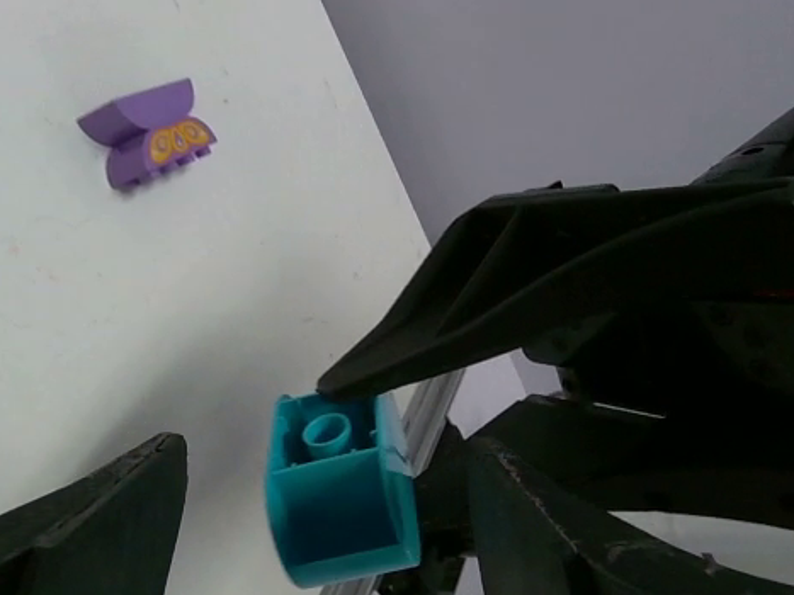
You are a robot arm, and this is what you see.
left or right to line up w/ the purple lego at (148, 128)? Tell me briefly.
For the purple lego at (148, 128), it's left.
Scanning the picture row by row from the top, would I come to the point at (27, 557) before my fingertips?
Nope.
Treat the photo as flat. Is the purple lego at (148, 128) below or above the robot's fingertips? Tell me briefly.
The purple lego at (148, 128) appears above the robot's fingertips in the photo.
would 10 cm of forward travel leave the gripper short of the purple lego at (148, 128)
yep
